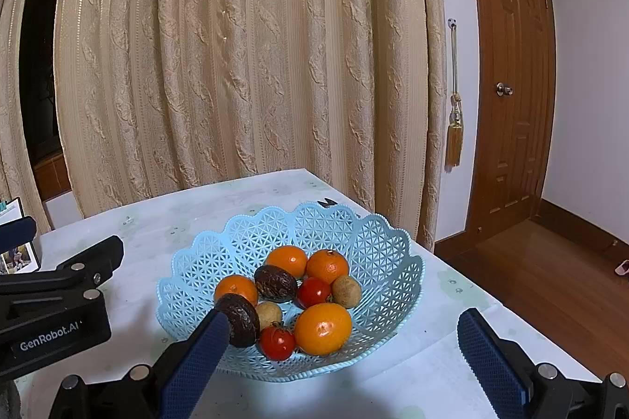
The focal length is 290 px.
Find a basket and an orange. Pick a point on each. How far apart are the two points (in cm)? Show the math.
Basket: at (376, 249), depth: about 26.7 cm
Orange: at (324, 325), depth: about 18.6 cm
Offset across the image: about 6.4 cm
Depth offset = 26.7 - 18.6 = 8.1 cm
Distance = sqrt(offset across the image^2 + depth offset^2) = sqrt(6.4^2 + 8.1^2) = 10.3 cm
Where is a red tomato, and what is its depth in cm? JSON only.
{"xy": [277, 342], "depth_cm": 18.4}
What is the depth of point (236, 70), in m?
0.564
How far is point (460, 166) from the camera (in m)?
1.258
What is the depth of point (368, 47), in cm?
69.4
